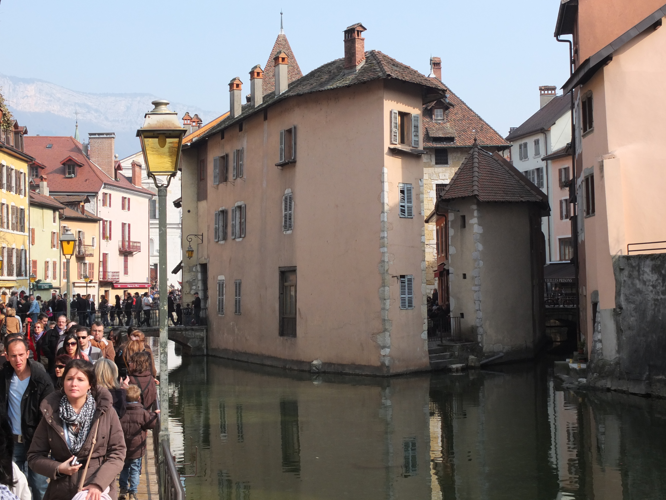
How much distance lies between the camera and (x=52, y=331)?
45.5 ft

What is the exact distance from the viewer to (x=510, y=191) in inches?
1187

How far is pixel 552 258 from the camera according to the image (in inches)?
2235

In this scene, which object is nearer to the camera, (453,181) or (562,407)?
(562,407)

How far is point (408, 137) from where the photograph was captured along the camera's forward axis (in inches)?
1040

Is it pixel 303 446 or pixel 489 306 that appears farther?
pixel 489 306

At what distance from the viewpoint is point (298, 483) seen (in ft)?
39.1

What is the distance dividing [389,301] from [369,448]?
36.0 feet

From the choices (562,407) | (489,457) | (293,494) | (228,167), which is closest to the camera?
(293,494)

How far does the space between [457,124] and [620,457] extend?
3212cm

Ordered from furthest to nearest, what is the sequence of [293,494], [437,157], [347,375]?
[437,157]
[347,375]
[293,494]

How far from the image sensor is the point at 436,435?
1571 centimetres

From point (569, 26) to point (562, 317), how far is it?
46.4ft

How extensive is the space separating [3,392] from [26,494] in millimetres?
2813

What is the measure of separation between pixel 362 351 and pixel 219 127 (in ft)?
47.7

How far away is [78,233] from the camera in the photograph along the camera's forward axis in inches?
2349

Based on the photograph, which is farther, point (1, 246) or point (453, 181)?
point (1, 246)

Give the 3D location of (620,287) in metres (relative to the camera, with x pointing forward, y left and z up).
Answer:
(20.97, -7.50, -0.98)

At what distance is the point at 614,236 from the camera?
21203 mm

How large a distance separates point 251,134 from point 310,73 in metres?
3.65

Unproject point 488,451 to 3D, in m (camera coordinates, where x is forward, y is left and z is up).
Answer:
(14.16, -2.74, -3.55)

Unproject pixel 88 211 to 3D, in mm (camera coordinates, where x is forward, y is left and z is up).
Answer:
(61906, 18849, 2973)

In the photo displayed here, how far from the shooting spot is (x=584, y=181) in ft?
78.1
